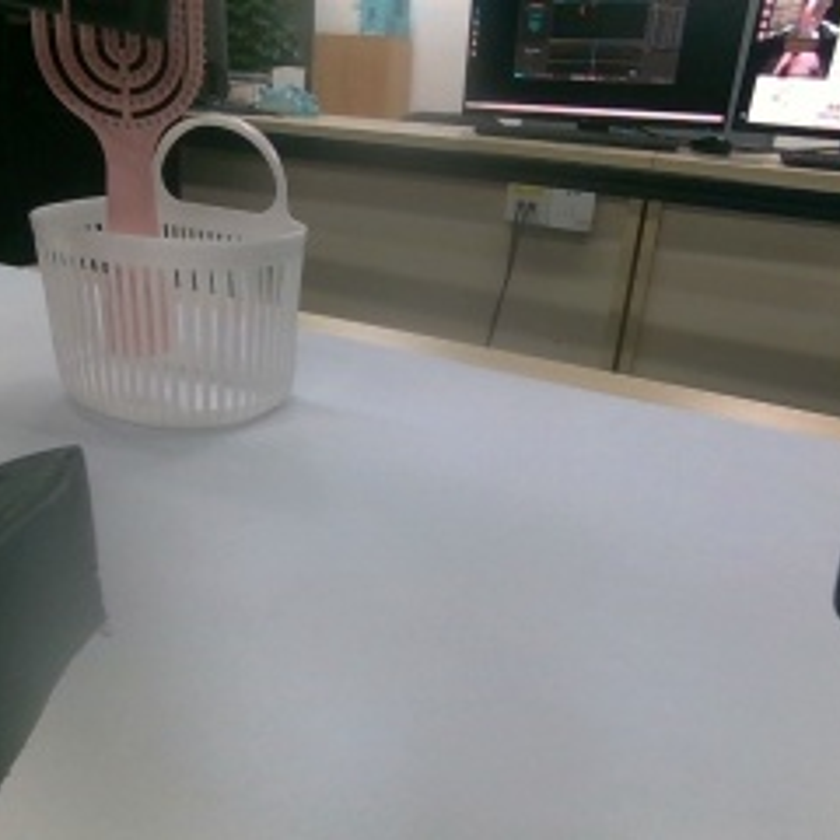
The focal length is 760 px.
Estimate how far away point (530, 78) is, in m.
1.786
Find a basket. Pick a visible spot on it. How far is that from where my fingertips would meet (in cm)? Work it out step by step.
Where the fingertips would meet: at (457, 476), depth: about 11.2 cm
Basket: at (173, 323), depth: about 34.3 cm
Ahead = object depth - fingertip depth = 34.3 - 11.2 = 23.1 cm
Right of the fingertips: about -11.0 cm
Down from the fingertips: about -5.2 cm
Total distance = sqrt(ahead^2 + right^2 + down^2) = sqrt(23.1^2 + (-11.0)^2 + (-5.2)^2) = 26.1 cm
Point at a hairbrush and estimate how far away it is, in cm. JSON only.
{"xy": [120, 106], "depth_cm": 33.9}
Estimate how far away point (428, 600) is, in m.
0.262
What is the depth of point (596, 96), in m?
1.734
